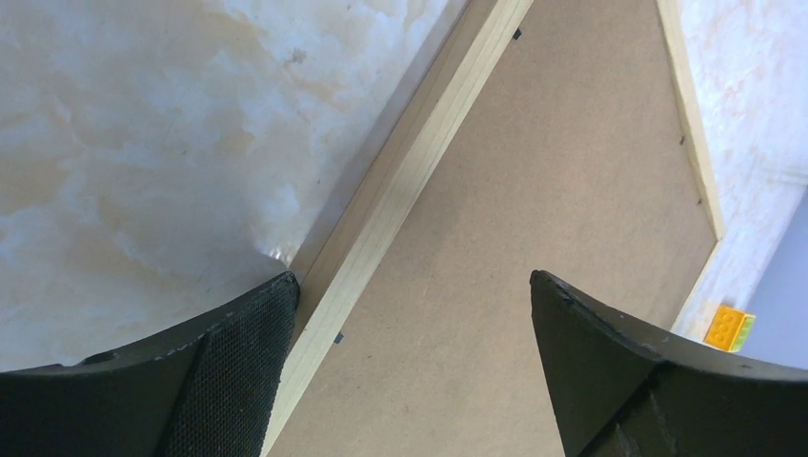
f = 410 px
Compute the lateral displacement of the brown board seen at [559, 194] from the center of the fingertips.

right 86 millimeters

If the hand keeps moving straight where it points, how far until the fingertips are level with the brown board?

86 millimeters

